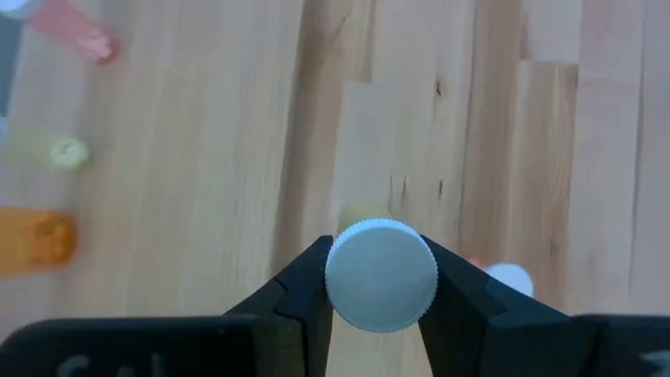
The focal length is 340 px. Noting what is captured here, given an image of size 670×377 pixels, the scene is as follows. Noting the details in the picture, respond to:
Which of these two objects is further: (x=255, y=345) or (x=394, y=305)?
(x=394, y=305)

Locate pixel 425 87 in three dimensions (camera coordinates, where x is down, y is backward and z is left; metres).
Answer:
(-0.080, -0.260, -0.067)

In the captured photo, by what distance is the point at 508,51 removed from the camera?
0.257 metres

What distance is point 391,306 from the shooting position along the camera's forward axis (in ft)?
0.258

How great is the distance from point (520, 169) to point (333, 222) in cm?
14.5

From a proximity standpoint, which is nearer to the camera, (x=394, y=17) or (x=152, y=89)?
(x=152, y=89)

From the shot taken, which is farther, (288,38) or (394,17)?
(394,17)

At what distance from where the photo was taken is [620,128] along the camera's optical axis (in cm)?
24.7

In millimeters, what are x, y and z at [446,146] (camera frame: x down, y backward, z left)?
(-34, -255, -81)

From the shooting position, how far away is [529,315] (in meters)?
0.058

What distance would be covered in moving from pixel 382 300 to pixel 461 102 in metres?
0.218

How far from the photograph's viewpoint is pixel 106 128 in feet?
0.743

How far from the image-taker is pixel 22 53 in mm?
234

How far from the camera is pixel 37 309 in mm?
220

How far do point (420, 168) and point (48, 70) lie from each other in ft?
0.888

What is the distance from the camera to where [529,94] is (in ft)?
0.832

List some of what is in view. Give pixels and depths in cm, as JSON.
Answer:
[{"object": "white cap", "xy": [381, 274], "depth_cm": 7.9}]

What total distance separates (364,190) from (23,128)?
24.1 cm
